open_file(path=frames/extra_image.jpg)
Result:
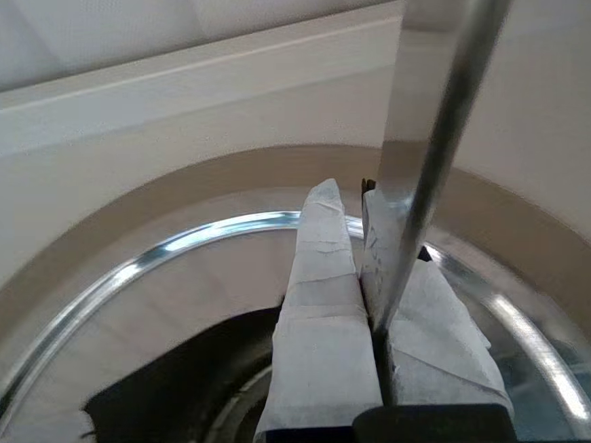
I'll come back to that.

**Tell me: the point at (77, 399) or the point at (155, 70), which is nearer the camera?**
point at (77, 399)

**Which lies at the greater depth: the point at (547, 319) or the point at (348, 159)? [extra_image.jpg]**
point at (348, 159)

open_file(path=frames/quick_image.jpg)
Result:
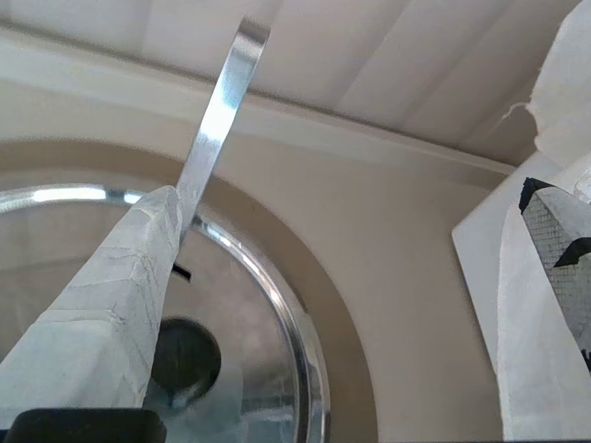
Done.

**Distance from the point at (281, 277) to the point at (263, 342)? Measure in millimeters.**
42

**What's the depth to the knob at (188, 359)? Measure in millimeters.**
231

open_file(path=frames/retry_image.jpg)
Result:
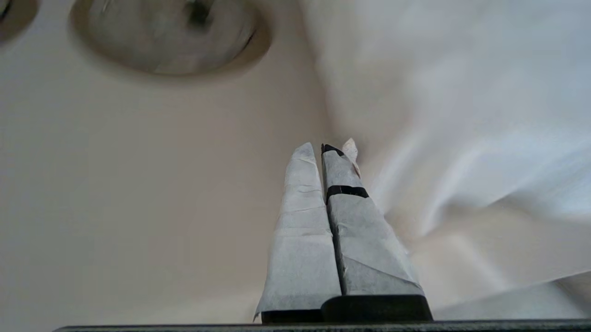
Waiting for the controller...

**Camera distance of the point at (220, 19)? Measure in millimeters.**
495

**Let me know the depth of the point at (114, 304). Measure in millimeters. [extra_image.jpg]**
190

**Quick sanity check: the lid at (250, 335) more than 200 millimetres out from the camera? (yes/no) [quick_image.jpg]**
Yes.

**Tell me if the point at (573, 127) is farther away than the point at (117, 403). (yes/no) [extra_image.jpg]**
Yes.

